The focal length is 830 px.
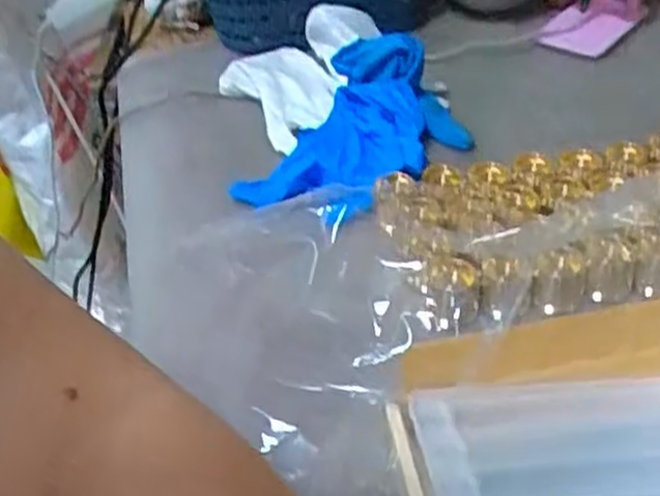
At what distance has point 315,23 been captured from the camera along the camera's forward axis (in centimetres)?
69.8

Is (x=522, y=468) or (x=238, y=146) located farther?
(x=238, y=146)

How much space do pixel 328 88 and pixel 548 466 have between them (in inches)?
14.52

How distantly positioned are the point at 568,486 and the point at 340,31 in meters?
0.44

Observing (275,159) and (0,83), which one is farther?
(0,83)

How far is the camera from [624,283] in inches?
18.82

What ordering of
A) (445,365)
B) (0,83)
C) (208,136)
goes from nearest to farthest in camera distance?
(445,365), (208,136), (0,83)

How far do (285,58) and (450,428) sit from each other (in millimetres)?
408

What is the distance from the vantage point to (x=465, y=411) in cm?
38.3

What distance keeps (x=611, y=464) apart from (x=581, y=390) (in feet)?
0.14

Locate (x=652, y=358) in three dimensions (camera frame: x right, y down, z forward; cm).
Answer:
(15.9, 5.4, 39.9)

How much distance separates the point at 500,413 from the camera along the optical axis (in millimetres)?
383

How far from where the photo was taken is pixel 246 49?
0.74 metres

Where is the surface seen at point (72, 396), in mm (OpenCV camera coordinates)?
(-78, 45, 251)

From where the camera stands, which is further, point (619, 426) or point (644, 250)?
point (644, 250)

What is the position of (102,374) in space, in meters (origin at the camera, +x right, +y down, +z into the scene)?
(-0.069, 0.038, 0.254)

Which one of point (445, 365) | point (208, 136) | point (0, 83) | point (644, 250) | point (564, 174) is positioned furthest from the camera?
point (0, 83)

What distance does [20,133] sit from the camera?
0.93 metres

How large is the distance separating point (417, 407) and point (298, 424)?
5.9 centimetres

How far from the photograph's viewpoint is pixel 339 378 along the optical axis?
0.40 meters

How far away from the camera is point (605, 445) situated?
370 millimetres

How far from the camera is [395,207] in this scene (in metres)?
0.53
